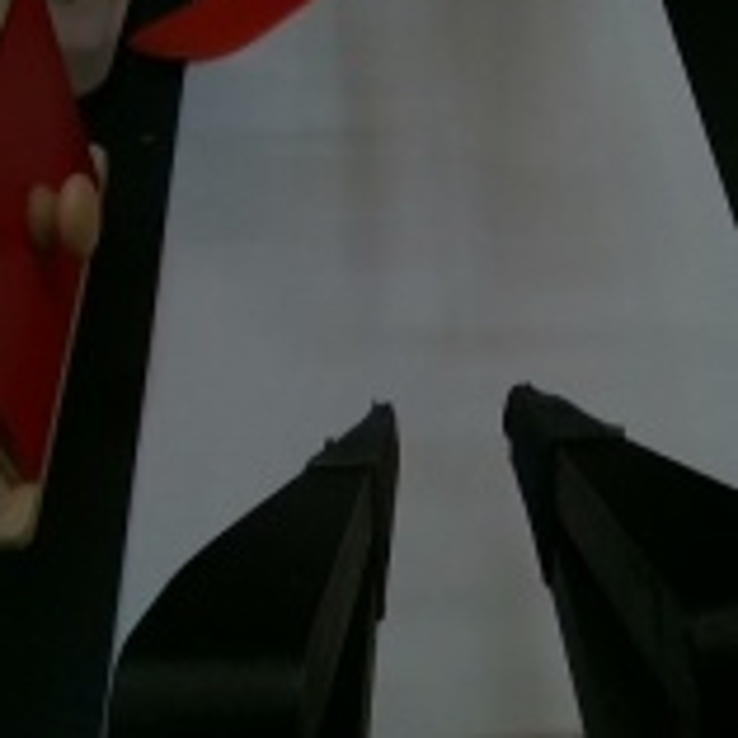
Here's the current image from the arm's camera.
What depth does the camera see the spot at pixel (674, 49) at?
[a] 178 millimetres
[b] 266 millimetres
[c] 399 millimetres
[c]
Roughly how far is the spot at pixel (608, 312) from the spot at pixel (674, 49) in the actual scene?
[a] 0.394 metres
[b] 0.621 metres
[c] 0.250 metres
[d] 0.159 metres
[d]
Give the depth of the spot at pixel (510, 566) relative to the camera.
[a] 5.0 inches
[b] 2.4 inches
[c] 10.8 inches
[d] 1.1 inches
[c]
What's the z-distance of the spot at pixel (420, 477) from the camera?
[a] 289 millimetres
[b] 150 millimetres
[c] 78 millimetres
[a]
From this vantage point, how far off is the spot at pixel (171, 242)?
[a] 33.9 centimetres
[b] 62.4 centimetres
[a]
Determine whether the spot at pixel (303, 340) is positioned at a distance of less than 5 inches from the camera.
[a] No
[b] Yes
[a]
